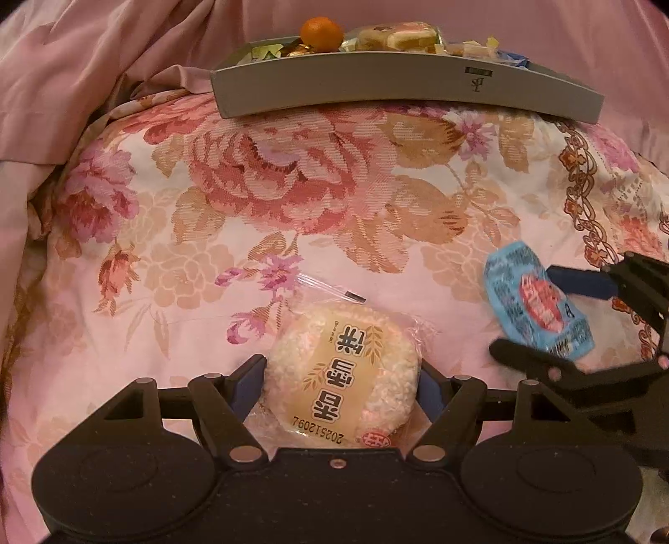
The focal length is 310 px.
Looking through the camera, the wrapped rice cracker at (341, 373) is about 131 mm away.
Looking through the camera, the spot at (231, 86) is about 158 mm away.
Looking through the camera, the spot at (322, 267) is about 192 mm away.
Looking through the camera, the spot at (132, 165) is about 190 mm away.
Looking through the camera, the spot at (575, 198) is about 218 mm away.
